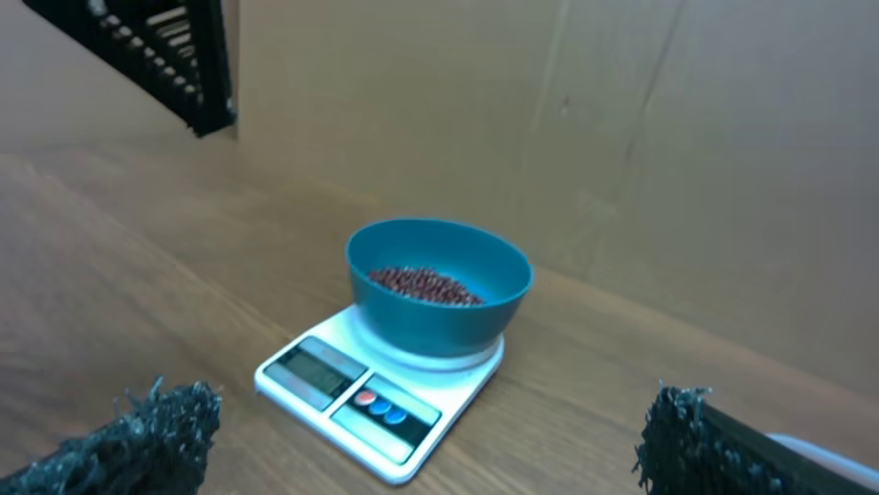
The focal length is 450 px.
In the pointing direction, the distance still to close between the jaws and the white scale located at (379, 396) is 19.7 centimetres.
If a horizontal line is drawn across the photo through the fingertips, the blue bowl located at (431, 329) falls above it.
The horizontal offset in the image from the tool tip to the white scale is 4.5 centimetres left.
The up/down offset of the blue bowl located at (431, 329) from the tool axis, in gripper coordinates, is 12.8 centimetres down.
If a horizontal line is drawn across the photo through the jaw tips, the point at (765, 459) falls below it.
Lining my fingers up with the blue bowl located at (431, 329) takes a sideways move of 0.4 centimetres left.
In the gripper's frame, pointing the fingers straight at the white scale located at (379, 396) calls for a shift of 4.5 centimetres left and 18.2 centimetres down.
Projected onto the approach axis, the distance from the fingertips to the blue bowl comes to 21.1 centimetres.
